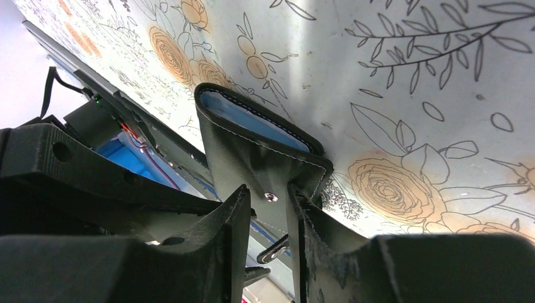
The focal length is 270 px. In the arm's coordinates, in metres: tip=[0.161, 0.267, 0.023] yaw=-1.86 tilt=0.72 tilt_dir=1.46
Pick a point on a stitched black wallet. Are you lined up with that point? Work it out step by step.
Stitched black wallet: pixel (262, 153)
Going straight down, the gripper lands at: (274, 181)
Gap right in the picture ≈ -0.008 m
Gap up in the picture ≈ 0.022 m
Picture right, in the arm's axes = (cos(yaw), sin(yaw)) = (cos(-1.86), sin(-1.86)) = (-0.285, -0.958)
Picture up, in the arm's axes = (-sin(yaw), cos(yaw)) = (0.958, -0.285)
Move = gap right × picture right + gap up × picture up = -0.008 × (-0.285, -0.958) + 0.022 × (0.958, -0.285) = (0.023, 0.001) m
New position = tip + move = (0.161, 0.267) + (0.023, 0.001) = (0.184, 0.268) m
Length of the move = √(0.023² + 0.001²) = 0.023 m
Lined up (within 0.02 m)? 0.023 ≥ 0.02, so no
